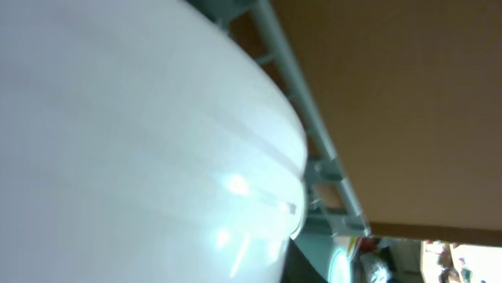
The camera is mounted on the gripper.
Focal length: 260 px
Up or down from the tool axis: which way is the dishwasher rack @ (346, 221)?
It's down in the gripper's frame.
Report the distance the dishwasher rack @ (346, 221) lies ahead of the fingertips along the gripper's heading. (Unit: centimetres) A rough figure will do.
It's 17 cm.
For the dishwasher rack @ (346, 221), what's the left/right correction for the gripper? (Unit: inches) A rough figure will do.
Looks like 5 in right.
